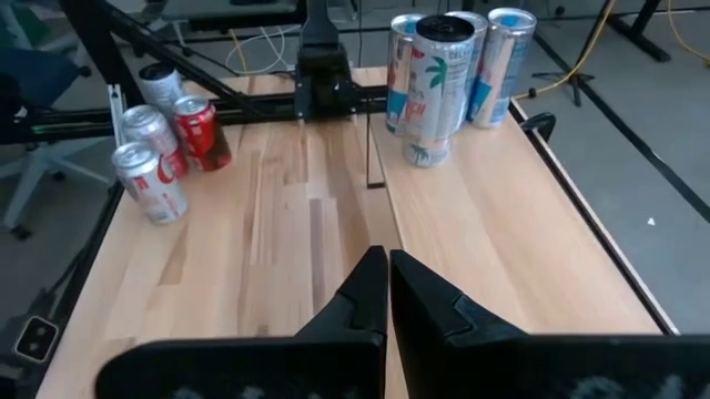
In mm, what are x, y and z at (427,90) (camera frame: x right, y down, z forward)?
(65, -107, 350)

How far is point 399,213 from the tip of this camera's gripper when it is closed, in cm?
28.1

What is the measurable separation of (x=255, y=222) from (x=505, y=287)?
383 mm

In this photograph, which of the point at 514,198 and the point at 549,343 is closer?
the point at 549,343

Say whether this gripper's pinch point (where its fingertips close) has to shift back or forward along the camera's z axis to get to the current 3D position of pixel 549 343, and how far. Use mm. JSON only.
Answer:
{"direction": "back", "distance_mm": 73}

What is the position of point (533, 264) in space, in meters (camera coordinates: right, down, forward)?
(0.166, 0.062, 0.345)

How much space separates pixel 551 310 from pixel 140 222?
22.77 inches

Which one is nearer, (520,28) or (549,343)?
(549,343)

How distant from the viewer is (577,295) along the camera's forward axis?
1.061 feet

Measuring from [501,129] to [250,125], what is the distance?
486mm

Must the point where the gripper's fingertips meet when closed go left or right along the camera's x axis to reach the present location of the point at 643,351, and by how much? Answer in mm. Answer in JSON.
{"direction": "right", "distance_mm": 17}

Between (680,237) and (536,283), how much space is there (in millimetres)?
1678

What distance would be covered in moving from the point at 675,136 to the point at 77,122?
2.576 m

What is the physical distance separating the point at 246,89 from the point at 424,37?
23.33 inches

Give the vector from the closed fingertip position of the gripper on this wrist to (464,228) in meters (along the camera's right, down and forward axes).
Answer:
(0.096, 0.012, 0.265)

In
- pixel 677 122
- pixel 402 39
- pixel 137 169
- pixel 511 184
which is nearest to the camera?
pixel 402 39

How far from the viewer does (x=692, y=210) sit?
1600mm

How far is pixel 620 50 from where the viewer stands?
2.550 meters

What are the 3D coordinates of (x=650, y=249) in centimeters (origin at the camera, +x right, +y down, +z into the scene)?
(119.8, 20.8, 147.4)

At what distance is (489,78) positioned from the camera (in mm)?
426

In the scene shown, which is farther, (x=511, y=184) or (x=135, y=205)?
(x=135, y=205)

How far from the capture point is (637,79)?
229.9cm

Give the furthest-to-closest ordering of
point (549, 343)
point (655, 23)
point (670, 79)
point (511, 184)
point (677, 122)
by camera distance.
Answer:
point (655, 23)
point (670, 79)
point (677, 122)
point (511, 184)
point (549, 343)

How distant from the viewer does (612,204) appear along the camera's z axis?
1.635 meters

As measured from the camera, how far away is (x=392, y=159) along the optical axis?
44.3 centimetres

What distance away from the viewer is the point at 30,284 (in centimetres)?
141.0

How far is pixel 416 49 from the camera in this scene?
333 mm
